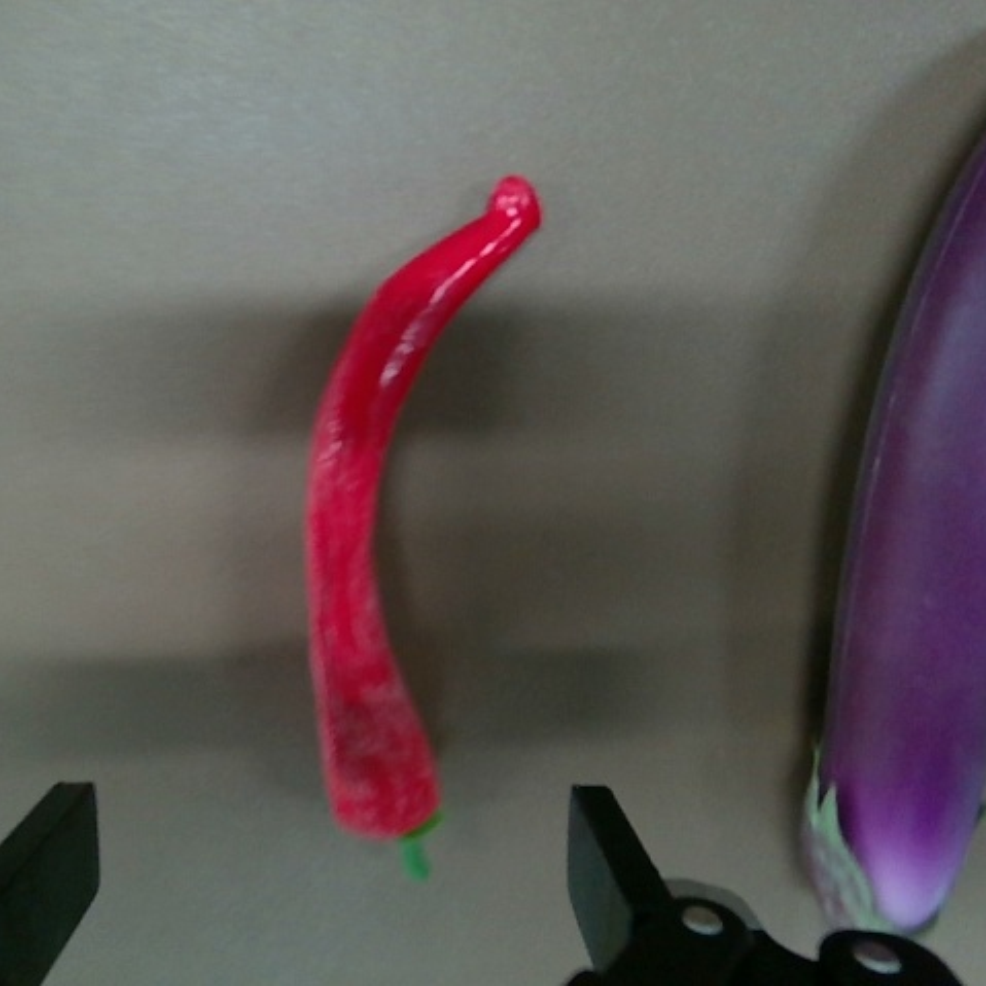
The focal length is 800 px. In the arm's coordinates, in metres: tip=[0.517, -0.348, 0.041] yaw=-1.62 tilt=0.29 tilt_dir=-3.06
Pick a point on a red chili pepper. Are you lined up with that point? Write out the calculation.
Red chili pepper: at (381, 779)
Where the gripper would land: (337, 704)
Offset right in the image ~ 0.011 m
Offset up in the image ~ -0.022 m
Image right, in the arm's axes = (cos(yaw), sin(yaw)) = (cos(-1.62), sin(-1.62)) = (-0.049, -0.999)
Image up, in the arm's axes = (-sin(yaw), cos(yaw)) = (0.999, -0.049)
Move = offset right * image right + offset up * image up = 0.011 * (-0.049, -0.999) + (-0.022) * (0.999, -0.049) = (-0.023, -0.010) m
New position = tip + move = (0.517, -0.348) + (-0.023, -0.010) = (0.494, -0.358) m
Length of the move = sqrt((-0.023)**2 + (-0.010)**2) = 0.025 m
Lined up (within 0.02 m)? 0.025 >= 0.02, so no
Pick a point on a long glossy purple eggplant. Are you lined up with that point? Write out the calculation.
Long glossy purple eggplant: at (939, 579)
Where the gripper would land: (337, 704)
Offset right in the image ~ 0.139 m
Offset up in the image ~ 0.034 m
Image right, in the arm's axes = (cos(yaw), sin(yaw)) = (cos(-1.62), sin(-1.62)) = (-0.049, -0.999)
Image up, in the arm's axes = (-sin(yaw), cos(yaw)) = (0.999, -0.049)
Move = offset right * image right + offset up * image up = 0.139 * (-0.049, -0.999) + 0.034 * (0.999, -0.049) = (0.027, -0.141) m
New position = tip + move = (0.517, -0.348) + (0.027, -0.141) = (0.544, -0.489) m
Length of the move = sqrt(0.027**2 + (-0.141)**2) = 0.144 m
Lined up (within 0.02 m)? 0.144 >= 0.02, so no
